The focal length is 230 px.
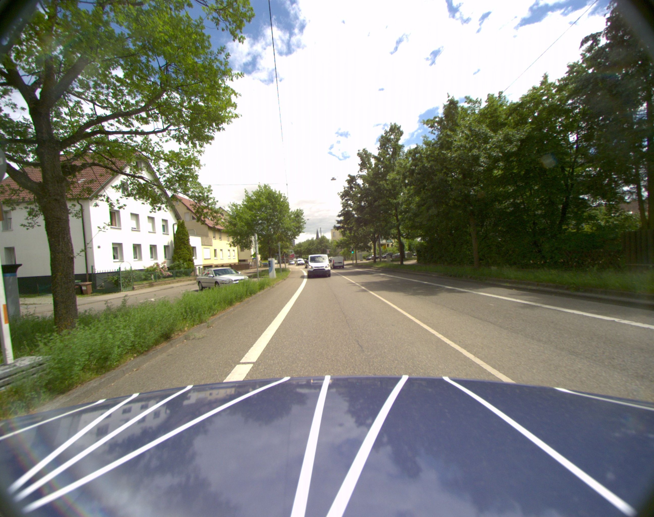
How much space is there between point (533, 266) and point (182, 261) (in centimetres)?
3070

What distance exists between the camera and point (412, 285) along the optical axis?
12.9 meters

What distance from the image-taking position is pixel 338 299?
9.41 metres

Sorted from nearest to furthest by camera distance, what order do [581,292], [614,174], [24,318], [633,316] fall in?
[633,316]
[24,318]
[581,292]
[614,174]

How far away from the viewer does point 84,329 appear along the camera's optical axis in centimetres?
459

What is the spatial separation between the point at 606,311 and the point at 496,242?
36.7 ft

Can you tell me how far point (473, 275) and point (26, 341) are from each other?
15.9 meters

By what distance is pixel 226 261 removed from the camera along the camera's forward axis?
39.9m

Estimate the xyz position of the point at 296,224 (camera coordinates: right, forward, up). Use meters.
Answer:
(-3.79, 27.05, 4.36)

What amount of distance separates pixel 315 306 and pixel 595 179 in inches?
508

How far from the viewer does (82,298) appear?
16524mm

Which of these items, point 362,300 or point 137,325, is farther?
point 362,300

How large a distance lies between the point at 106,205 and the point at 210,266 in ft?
95.2

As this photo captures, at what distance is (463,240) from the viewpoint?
19660 mm

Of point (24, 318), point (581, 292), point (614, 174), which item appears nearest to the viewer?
point (24, 318)

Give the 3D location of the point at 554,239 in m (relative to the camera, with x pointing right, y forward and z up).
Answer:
(12.65, 12.84, 1.22)

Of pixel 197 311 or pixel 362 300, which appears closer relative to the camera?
pixel 197 311

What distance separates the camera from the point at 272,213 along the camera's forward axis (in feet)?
97.5

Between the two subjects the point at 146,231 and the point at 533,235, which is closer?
the point at 533,235

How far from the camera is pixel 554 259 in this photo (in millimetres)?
11999

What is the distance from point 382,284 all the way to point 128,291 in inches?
761

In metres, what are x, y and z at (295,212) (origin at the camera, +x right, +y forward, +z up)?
(-4.26, 29.84, 6.32)

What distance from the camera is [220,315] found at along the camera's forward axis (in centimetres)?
679
